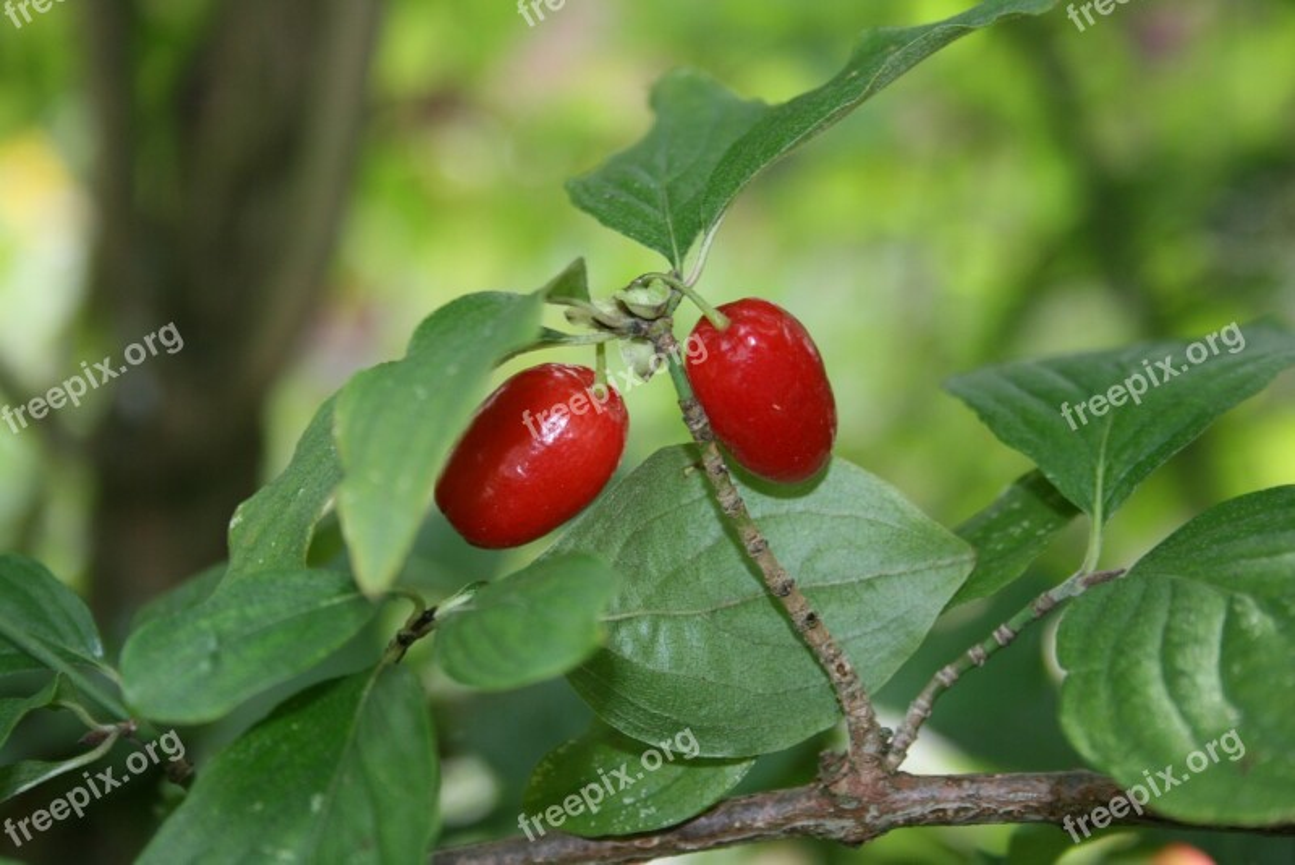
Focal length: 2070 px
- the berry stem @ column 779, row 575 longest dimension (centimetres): 4
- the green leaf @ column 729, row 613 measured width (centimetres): 3
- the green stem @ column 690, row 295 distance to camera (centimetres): 16
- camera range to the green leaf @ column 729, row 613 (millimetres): 174
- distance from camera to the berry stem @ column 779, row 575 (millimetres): 165
